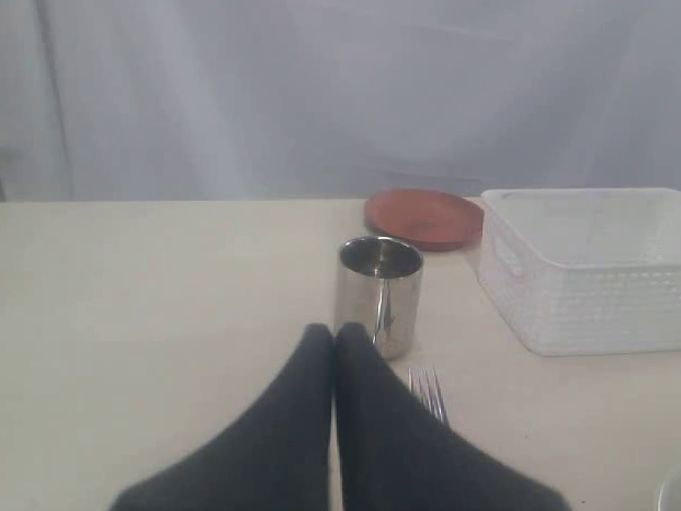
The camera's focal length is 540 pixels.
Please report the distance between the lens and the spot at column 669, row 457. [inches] Its depth is about 14.8 inches.
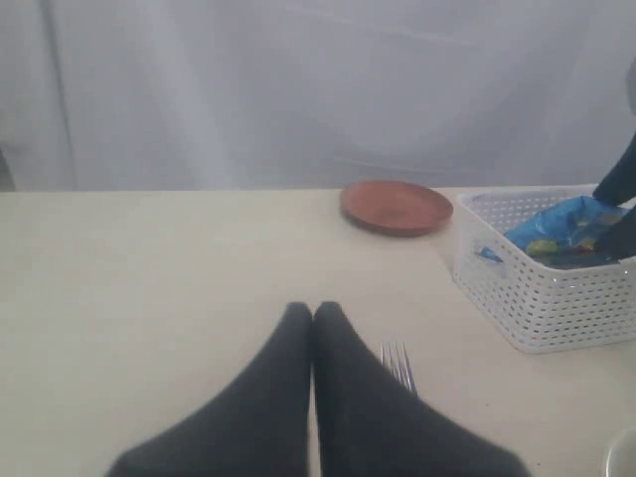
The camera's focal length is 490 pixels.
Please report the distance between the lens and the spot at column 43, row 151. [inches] Its depth is about 38.1 inches.
